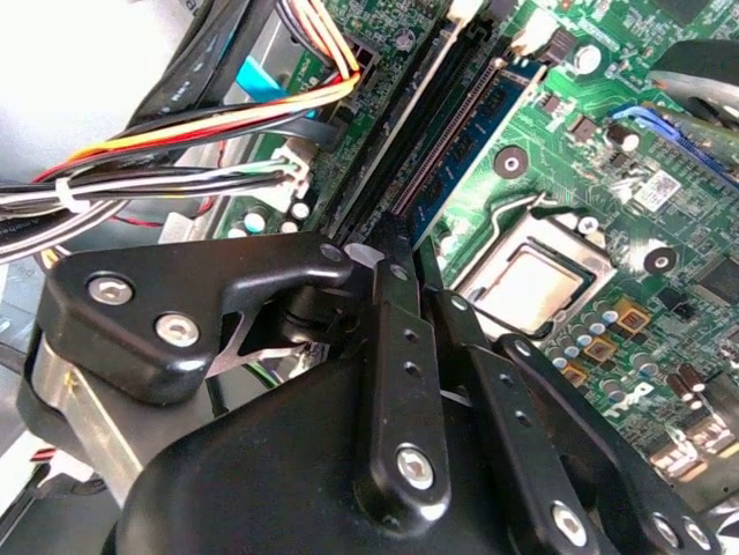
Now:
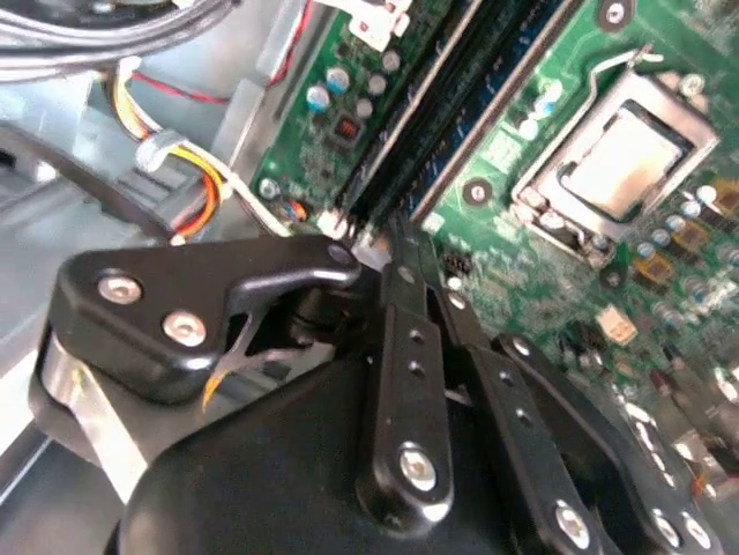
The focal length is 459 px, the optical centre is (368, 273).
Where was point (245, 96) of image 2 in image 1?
[176, 223]
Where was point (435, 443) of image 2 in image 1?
on the gripper
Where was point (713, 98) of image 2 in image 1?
[609, 234]
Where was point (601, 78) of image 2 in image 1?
[501, 218]
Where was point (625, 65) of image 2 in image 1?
[523, 208]
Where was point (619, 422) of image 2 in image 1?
hidden
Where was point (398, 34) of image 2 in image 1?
[301, 196]
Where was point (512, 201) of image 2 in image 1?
hidden
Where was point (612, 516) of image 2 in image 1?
on the gripper
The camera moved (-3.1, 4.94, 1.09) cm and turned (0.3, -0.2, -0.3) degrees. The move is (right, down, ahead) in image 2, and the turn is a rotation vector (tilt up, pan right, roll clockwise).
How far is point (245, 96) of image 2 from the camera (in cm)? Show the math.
Same point in image 1: (176, 223)
Lens distortion: small
Without the rotation = (176, 223) rotated by (-0.3, 0.2, 0.3) degrees = (178, 225)
Shift in y = 225 − 96 = 129 px
Pixels from centre = 225 − 273 = -48 px
Depth = (focal length × move down − pixels from centre × move ahead) ÷ shift = (459 × 4.94 − (-48) × 1.09) ÷ 129 = (2267.46 − (-52.32)) ÷ 129 = 2319.78 ÷ 129 = 18.0 cm
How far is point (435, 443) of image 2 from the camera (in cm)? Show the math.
Same point in image 1: it moves with the camera, so can't triangulate
Depth ≈ 7.2 cm
